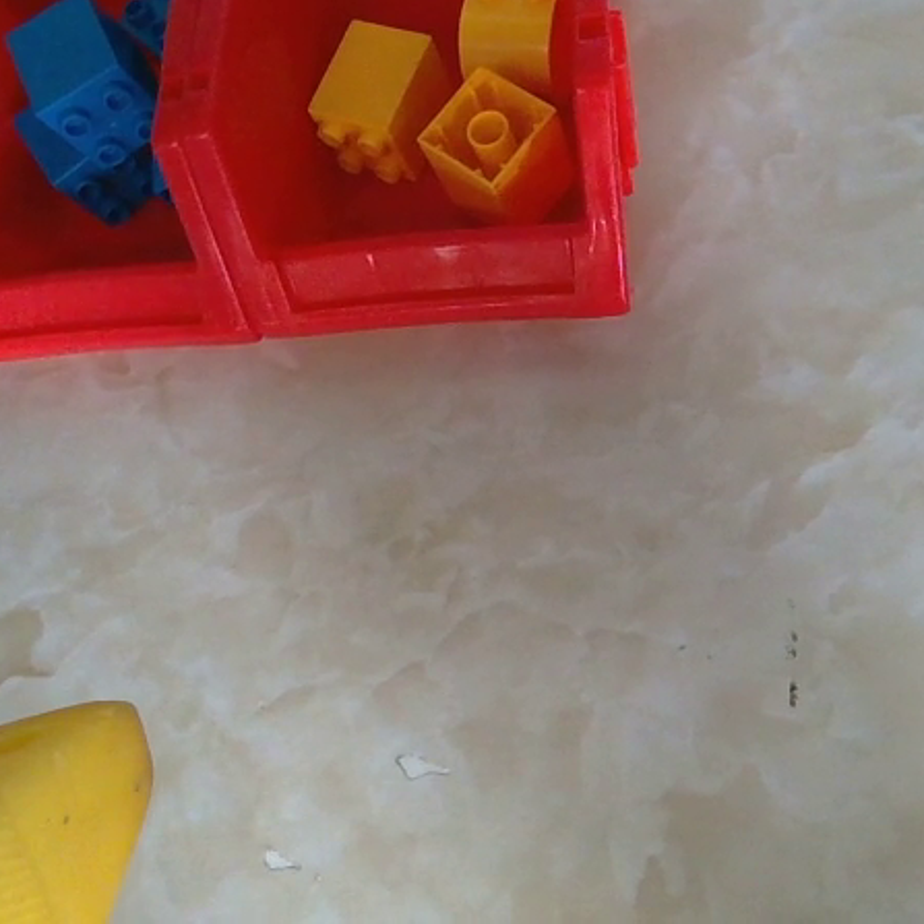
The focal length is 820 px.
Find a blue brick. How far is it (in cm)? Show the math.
Position in the image: (85, 75)
Endpoints: (39, 117), (136, 46)
Apparent span = sqrt((136 - 39)**2 + (117 - 46)**2) = 120 px
Actual span ~ 4.0 cm
Depth = focal length * actual span / apparent span = 820 * 4.0 / 120 = 27.3 cm
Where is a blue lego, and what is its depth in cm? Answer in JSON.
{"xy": [145, 13], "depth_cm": 28.9}
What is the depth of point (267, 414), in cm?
28.8
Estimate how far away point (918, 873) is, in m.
0.214
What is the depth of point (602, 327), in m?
0.272
